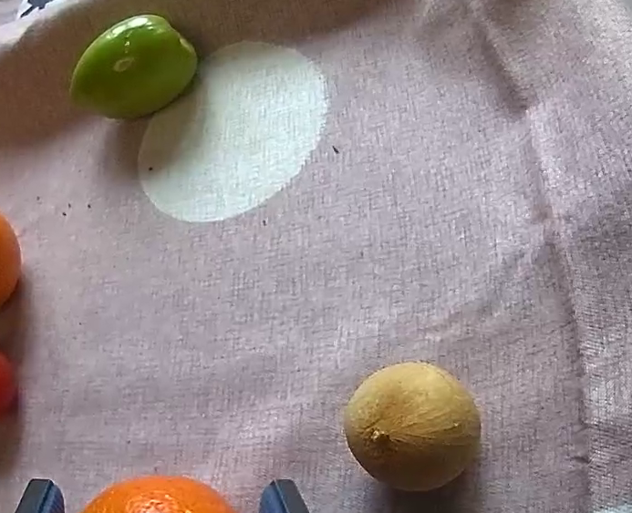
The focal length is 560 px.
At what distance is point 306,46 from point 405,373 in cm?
12.2

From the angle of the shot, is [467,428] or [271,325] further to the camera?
[271,325]

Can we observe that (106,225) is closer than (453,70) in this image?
No

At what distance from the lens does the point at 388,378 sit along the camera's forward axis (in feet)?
0.35

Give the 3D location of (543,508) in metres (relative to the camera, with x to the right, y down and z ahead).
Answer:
(0.048, 0.046, 0.098)

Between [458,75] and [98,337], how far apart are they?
13.2cm

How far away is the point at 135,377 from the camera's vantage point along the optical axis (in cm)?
14.9

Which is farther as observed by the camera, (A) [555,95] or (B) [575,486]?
(A) [555,95]

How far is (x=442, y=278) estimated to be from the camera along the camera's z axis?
133 millimetres

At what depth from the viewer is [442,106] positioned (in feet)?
0.50

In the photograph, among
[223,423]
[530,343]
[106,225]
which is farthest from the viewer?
[106,225]

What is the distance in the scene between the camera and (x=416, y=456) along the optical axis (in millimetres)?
100

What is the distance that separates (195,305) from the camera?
154 millimetres

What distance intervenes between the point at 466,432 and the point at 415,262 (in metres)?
0.05

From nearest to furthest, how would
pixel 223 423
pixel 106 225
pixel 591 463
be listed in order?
pixel 591 463, pixel 223 423, pixel 106 225

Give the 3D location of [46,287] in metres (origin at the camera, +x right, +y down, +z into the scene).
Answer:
(-0.091, 0.009, 0.176)

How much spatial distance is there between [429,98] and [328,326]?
0.07 meters

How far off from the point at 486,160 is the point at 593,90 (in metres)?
0.04

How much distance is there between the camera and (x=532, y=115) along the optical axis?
0.439 ft

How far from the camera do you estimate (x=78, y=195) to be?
190mm

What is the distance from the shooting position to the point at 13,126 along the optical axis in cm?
21.3

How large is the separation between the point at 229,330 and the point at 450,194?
0.224 feet

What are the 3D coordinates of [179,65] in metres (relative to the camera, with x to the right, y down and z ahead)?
(-0.043, -0.066, 0.179)
